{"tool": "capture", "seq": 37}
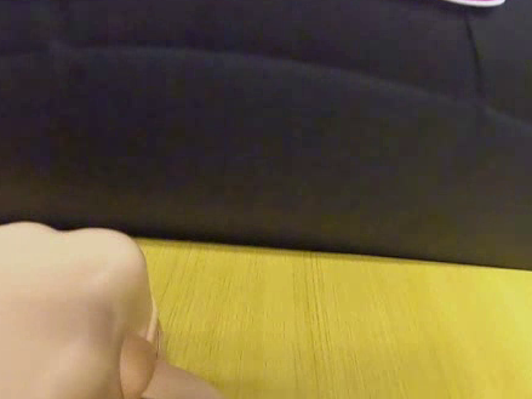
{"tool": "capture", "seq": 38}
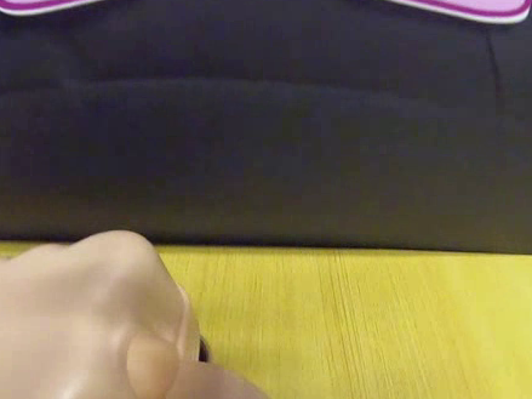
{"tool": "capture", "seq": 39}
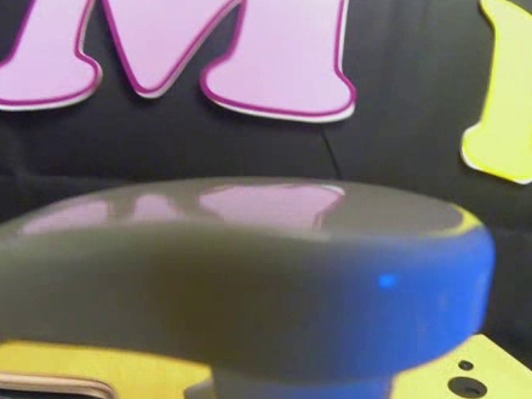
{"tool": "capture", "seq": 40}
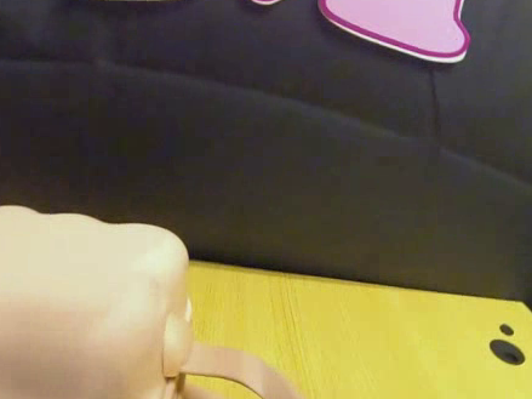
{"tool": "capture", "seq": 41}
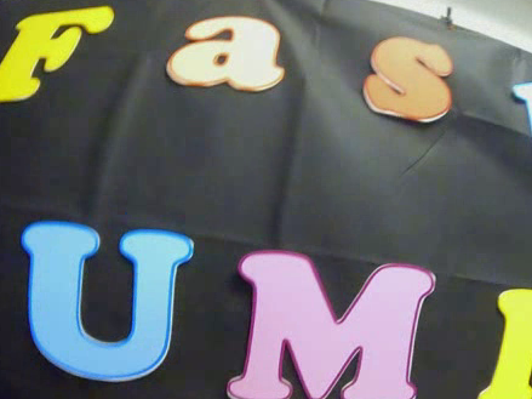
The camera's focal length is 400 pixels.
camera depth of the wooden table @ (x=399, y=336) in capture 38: 13.8 inches.
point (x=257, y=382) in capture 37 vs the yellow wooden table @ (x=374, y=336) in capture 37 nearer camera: Point (x=257, y=382) in capture 37.
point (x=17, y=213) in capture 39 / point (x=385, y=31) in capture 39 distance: 17.0 inches.
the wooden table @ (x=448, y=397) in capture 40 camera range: 12.5 inches.
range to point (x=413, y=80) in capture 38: 10.2 inches.
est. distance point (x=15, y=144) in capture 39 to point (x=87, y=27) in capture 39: 5.5 inches.
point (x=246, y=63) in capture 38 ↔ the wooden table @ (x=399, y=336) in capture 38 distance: 12.3 inches.
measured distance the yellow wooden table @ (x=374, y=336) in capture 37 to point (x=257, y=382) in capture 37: 4.9 inches.
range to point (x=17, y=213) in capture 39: 13.5 inches.
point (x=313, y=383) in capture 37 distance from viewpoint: 11.0 inches.
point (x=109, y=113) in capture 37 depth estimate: 11.1 inches.
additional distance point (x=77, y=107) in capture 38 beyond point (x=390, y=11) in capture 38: 1.5 inches.
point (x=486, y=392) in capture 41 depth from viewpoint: 24.1 inches.
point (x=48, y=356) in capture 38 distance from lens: 4.3 inches.
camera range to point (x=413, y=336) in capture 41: 25.0 inches.
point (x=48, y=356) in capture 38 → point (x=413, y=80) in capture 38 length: 11.1 inches.
